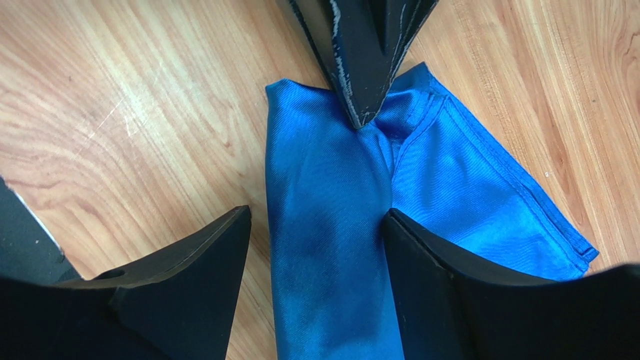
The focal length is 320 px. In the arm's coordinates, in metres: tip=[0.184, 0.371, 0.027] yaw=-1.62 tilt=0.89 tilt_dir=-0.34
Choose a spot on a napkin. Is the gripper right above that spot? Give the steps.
Napkin: pixel (331, 247)
Where the gripper would land: (314, 215)
Error right in the image ≈ 0.007 m
Error up in the image ≈ -0.016 m
Image right, in the arm's axes = (cos(yaw), sin(yaw)) = (cos(-1.62), sin(-1.62)) = (-0.049, -0.999)
Image up, in the arm's axes = (-sin(yaw), cos(yaw)) = (0.999, -0.049)
Move = error right * image right + error up * image up = 0.007 * (-0.049, -0.999) + (-0.016) * (0.999, -0.049) = (-0.016, -0.006) m
New position = tip + move = (0.184, 0.371) + (-0.016, -0.006) = (0.168, 0.365) m
Distance to move = sqrt((-0.016)^2 + (-0.006)^2) = 0.017 m
Lined up (within 0.02 m)? 0.017 < 0.02, so yes
